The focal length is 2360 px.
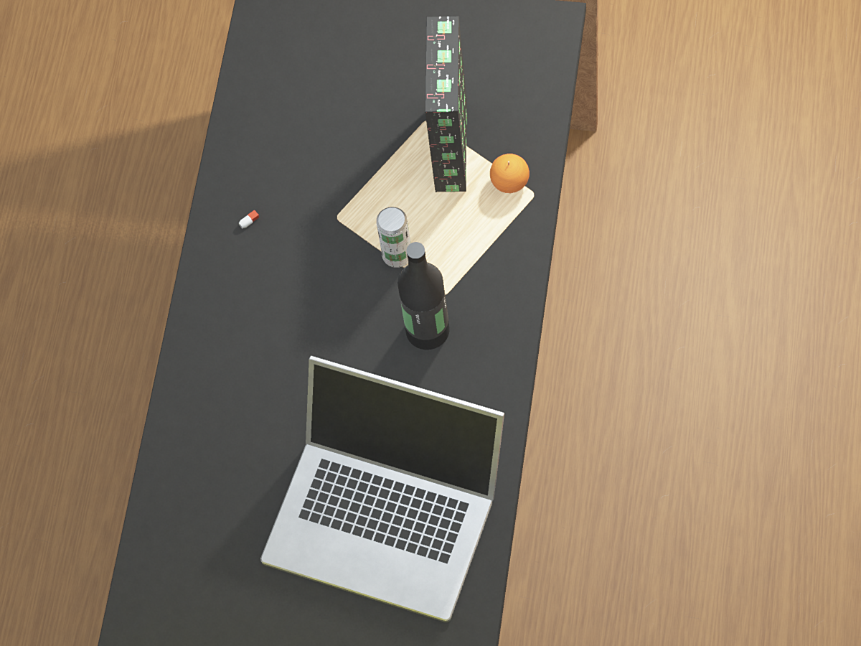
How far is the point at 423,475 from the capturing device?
12.887ft

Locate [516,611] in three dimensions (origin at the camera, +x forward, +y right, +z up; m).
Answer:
(4.484, 0.163, -0.548)

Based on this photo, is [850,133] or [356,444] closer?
[356,444]

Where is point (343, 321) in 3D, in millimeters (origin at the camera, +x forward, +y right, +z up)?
(4085, -151, 3)

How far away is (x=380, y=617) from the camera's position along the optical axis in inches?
151.57

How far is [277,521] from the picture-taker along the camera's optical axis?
3.920m

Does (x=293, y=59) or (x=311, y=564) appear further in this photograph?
(x=293, y=59)

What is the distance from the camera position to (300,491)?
3941mm

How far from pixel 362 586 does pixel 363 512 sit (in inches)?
5.07

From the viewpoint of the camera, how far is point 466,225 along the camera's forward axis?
4.148 metres

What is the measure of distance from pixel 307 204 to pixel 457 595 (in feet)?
2.572

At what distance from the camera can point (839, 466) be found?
4569 millimetres

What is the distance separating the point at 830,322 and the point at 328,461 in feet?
4.077

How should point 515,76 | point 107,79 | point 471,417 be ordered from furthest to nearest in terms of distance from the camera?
point 107,79 → point 515,76 → point 471,417

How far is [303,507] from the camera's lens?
3928 mm

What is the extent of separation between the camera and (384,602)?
151.73 inches

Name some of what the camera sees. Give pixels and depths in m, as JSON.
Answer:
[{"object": "box", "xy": [445, 103], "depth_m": 3.931}, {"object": "laptop", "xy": [387, 490], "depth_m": 3.931}]

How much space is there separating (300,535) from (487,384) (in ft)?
1.357
